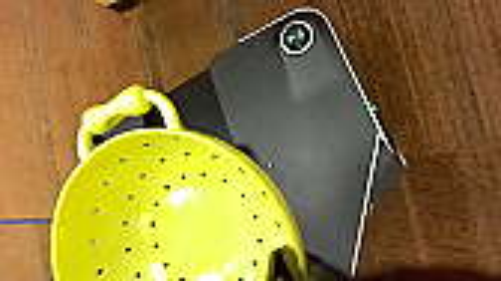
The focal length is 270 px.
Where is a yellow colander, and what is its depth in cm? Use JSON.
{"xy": [174, 213], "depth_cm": 16.0}
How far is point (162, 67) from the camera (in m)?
0.883
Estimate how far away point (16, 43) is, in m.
1.167
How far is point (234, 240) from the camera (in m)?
0.154
